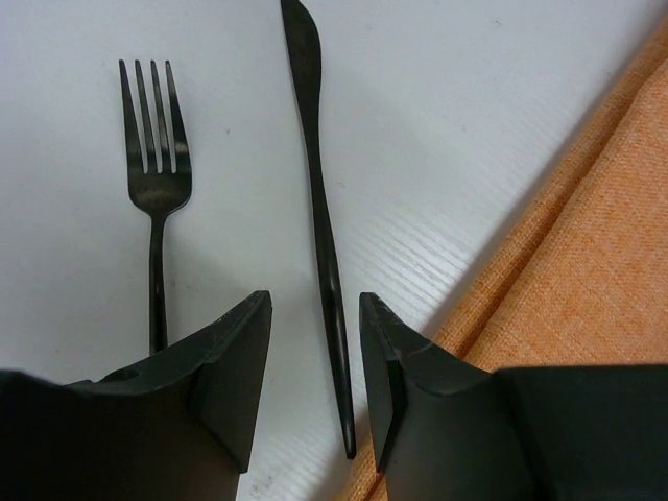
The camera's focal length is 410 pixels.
Only counting the approach direction, the thin black utensil @ (303, 37) is forward of the fingertip plane by 10.8 cm.
Seen from the wrist camera, the thin black utensil @ (303, 37) is offset from the fingertips by 0.9 cm to the left.
